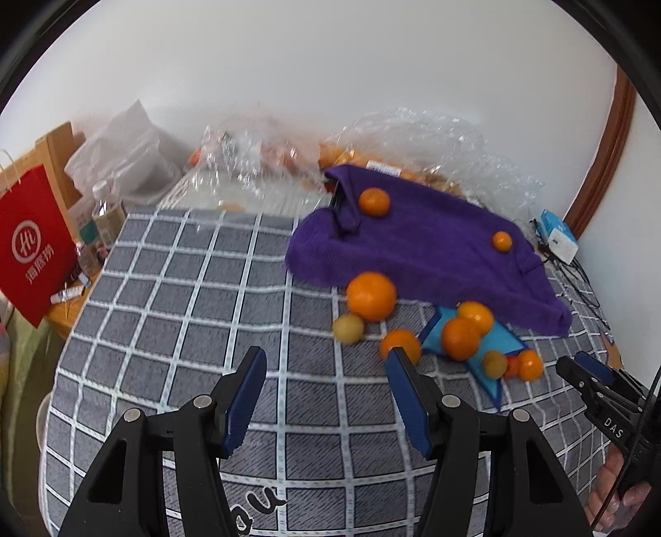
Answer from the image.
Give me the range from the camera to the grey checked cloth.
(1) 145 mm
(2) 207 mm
2

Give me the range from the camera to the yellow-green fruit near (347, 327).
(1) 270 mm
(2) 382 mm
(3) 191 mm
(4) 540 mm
3

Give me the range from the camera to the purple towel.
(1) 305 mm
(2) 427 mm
1

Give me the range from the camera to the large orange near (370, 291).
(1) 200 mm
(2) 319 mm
1

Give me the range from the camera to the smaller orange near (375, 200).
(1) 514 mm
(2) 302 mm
2

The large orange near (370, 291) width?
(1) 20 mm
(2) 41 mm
2

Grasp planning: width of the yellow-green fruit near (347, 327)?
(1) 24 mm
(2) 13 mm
1

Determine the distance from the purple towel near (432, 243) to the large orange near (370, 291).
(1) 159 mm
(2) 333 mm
1

